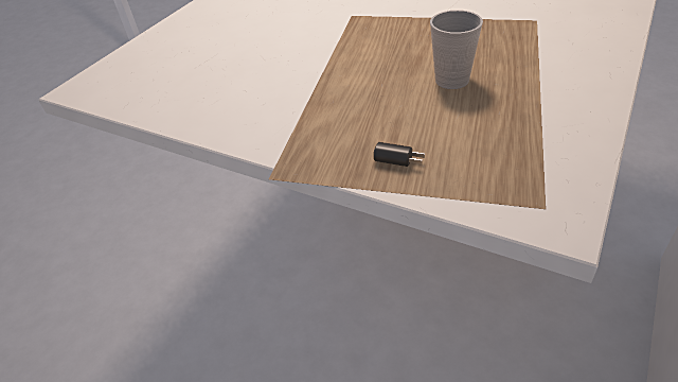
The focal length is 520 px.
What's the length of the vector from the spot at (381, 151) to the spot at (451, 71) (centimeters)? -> 18.9
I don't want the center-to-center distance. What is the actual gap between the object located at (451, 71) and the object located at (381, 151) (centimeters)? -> 16.2
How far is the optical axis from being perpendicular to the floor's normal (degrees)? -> 43
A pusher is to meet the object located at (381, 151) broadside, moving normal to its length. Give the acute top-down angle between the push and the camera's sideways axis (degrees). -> 65
